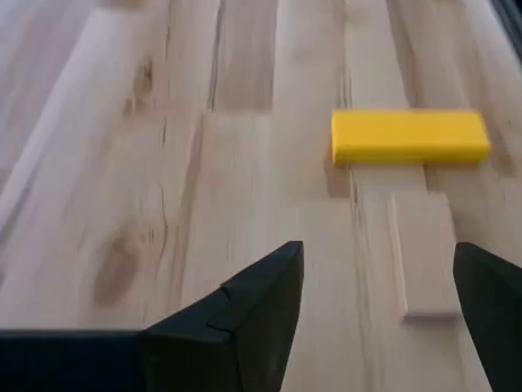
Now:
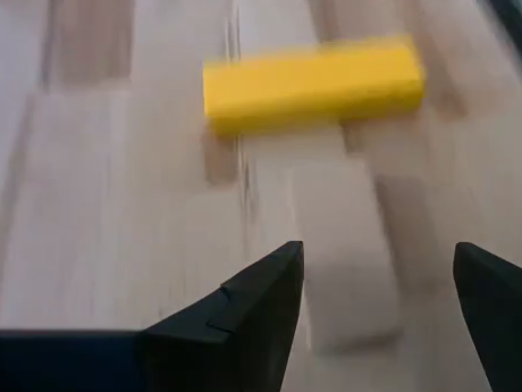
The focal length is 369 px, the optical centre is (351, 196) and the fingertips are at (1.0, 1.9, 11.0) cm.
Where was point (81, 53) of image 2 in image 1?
[236, 87]
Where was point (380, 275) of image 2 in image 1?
[452, 277]
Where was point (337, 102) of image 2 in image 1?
[424, 153]
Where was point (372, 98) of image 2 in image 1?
[449, 153]
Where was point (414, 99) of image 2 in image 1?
[479, 158]
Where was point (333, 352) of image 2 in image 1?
[411, 325]
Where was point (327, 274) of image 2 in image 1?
[415, 271]
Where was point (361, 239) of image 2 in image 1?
[440, 251]
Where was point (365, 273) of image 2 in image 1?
[442, 274]
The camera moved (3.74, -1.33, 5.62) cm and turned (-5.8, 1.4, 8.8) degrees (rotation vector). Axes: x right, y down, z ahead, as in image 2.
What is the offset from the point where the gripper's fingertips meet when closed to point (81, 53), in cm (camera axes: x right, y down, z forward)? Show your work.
Match in image 1: (236, 87)
Lens distortion: small
Corrected for the turn = (236, 87) rotated by (5.8, -1.4, -8.8) degrees = (203, 65)
Shift in x = 203 - 81 = 122 px
Pixels from centre = 203 - 351 = -148 px
Depth = (focal length · move right - pixels from centre · move ahead) / shift = (369 · 3.74 - (-148) · 5.62) / 122 = (1380.06 - (-831.76)) / 122 = 2211.82 / 122 = 18.1 cm
Right of the camera ≈ -13.5 cm
Down from the camera ≈ -7.1 cm
From the fingertips = (right, down, depth) - fingertips = (-13.5, -7.1, 18.1) - (1.0, 1.9, 11.0) = (-14.5, -9.0, 7.1) cm
Between the fingers? no
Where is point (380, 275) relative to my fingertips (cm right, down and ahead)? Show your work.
Match in image 1: (452, 277)
Lens distortion: small
Corrected for the turn = (452, 277) rotated by (5.8, -1.4, -8.8) degrees = (449, 223)
Shift in x = 449 - 380 = 69 px
Pixels from centre = 449 - 351 = 98 px
Depth = (focal length · move right - pixels from centre · move ahead) / shift = (369 · 3.74 - 98 · 5.62) / 69 = (1380.06 - 550.76) / 69 = 829.3 / 69 = 12.0 cm
Right of the camera = (x - centre x) · depth / focal length = (380 - 351) · 12.0 / 369 = 0.9 cm
Down from the camera = (y - centre y) · depth / focal length = (275 - 196) · 12.0 / 369 = 2.6 cm
From the fingertips = (right, down, depth) - fingertips = (0.9, 2.6, 12.0) - (1.0, 1.9, 11.0) = (-0.1, 0.7, 1.0) cm
Between the fingers? maybe
